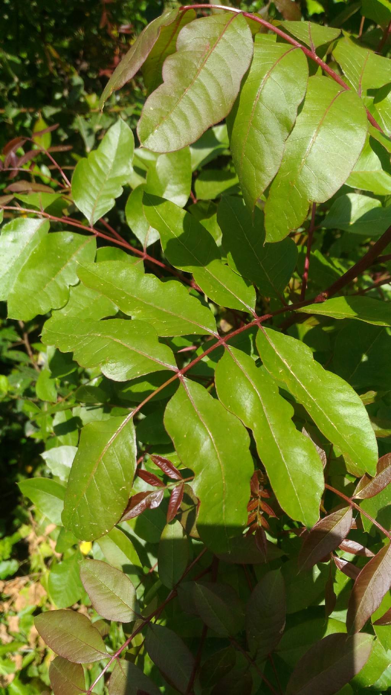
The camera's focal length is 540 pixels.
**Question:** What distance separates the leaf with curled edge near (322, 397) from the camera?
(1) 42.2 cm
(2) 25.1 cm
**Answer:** (2)

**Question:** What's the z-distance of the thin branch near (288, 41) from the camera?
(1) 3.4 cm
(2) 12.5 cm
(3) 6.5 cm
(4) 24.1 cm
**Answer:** (4)

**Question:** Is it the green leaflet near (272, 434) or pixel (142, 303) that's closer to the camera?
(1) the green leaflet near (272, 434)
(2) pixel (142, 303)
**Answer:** (1)

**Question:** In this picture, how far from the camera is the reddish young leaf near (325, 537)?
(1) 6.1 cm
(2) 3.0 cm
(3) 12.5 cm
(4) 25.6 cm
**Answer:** (4)

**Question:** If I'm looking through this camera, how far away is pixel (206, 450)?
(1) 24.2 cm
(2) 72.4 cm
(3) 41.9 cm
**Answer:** (1)

